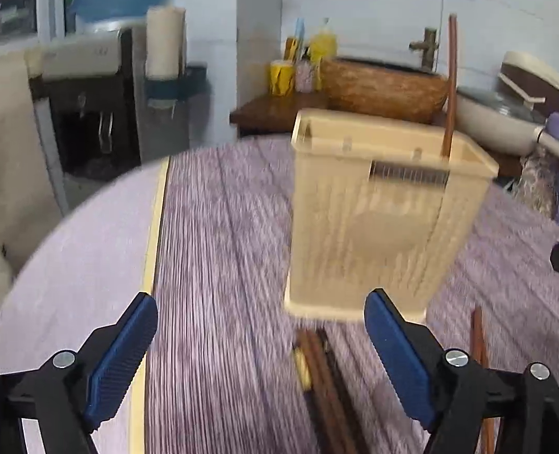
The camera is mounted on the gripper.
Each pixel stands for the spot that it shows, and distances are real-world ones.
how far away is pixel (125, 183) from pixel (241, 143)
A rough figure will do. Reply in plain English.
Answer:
Best guess: 24 cm.
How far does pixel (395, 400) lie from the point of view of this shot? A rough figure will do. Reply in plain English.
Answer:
Close to 20 cm.
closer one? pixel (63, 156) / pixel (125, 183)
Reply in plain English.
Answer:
That would be pixel (125, 183).
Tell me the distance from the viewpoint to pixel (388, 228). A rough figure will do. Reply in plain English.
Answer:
It's roughly 21 cm from the lens.
